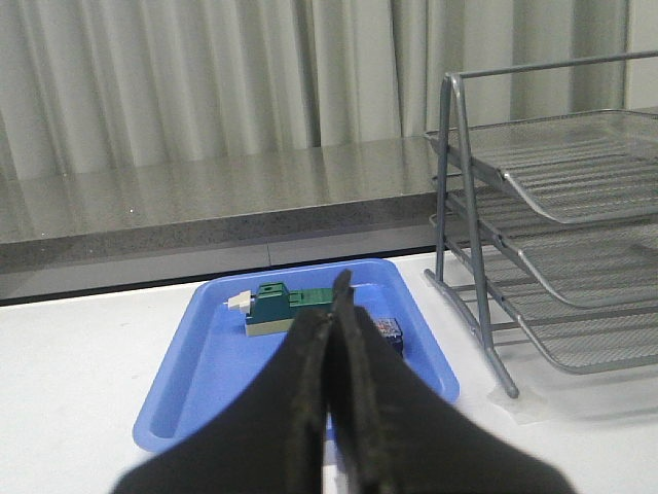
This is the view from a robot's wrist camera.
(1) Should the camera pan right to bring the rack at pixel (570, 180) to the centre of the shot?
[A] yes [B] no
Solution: A
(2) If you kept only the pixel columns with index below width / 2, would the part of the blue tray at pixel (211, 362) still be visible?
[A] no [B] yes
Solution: B
